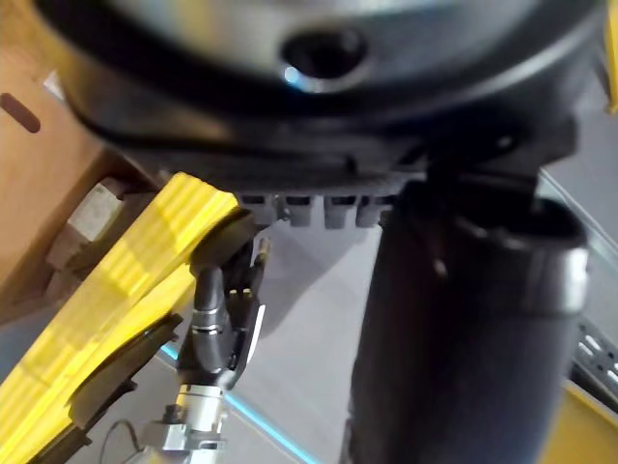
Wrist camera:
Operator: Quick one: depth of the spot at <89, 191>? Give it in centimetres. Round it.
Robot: around 51 cm
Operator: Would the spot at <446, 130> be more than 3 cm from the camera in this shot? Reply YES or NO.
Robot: YES
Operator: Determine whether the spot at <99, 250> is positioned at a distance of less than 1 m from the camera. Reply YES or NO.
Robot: YES
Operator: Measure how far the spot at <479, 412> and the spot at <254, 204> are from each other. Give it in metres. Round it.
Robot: around 0.09 m
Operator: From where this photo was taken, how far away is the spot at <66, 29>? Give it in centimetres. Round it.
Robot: around 4 cm
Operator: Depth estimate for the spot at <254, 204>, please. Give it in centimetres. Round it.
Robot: around 11 cm
